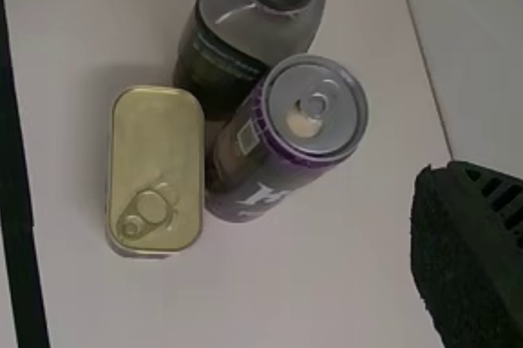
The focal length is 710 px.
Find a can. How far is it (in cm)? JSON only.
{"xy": [299, 122], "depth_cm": 34.0}
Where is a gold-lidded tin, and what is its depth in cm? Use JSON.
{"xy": [154, 220], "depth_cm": 41.4}
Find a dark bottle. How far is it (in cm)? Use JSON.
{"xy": [259, 8], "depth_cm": 36.3}
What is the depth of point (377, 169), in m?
0.51
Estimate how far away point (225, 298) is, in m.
0.46
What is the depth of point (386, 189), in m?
0.51
